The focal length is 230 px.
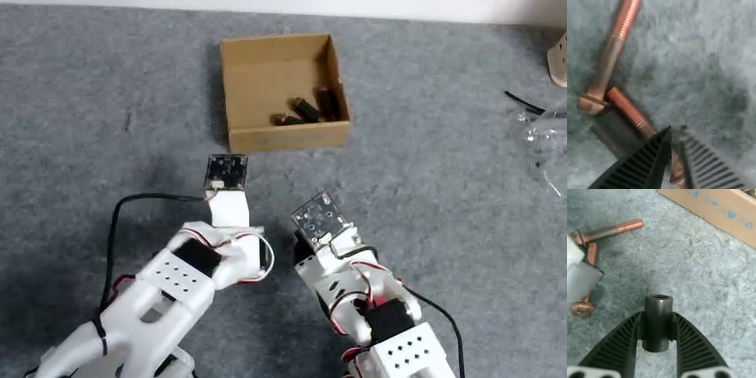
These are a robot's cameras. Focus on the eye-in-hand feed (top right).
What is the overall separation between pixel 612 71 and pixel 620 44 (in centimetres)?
1.6

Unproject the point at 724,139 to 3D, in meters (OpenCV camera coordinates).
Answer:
(0.041, 0.030, 0.149)

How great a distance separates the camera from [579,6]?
0.141 meters

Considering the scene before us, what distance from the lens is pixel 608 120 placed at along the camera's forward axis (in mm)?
128

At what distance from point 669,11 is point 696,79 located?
0.152 feet

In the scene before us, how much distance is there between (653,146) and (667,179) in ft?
0.126

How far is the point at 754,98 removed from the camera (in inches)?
5.95

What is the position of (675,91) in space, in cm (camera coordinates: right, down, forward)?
(0.9, -0.2, 14.6)

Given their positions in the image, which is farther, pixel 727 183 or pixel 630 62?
pixel 630 62

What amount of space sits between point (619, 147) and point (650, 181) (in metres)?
0.037

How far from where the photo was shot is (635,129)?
0.135 meters

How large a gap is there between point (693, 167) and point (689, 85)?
0.062 metres

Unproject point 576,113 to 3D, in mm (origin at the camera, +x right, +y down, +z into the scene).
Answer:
(-50, 11, 139)

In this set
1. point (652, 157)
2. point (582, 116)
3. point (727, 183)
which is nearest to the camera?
point (727, 183)

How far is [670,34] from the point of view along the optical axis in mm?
147

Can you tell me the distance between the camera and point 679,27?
147 mm

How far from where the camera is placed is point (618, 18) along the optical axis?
13.8 centimetres

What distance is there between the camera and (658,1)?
0.480ft

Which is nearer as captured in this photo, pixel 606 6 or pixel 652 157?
pixel 652 157

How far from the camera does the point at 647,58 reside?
0.145m

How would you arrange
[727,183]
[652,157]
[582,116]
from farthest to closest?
[582,116] → [652,157] → [727,183]
